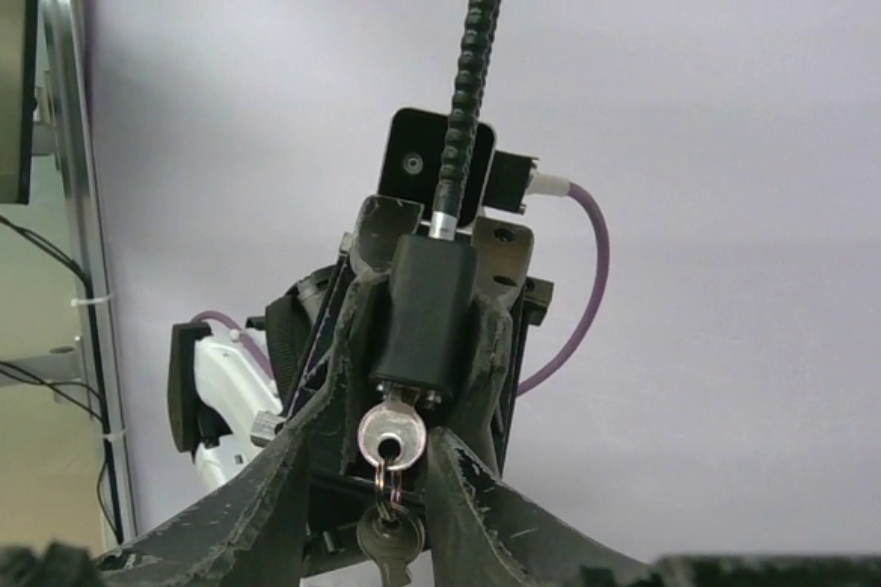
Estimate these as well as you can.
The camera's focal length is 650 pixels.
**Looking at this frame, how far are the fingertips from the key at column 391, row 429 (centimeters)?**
1.8 cm

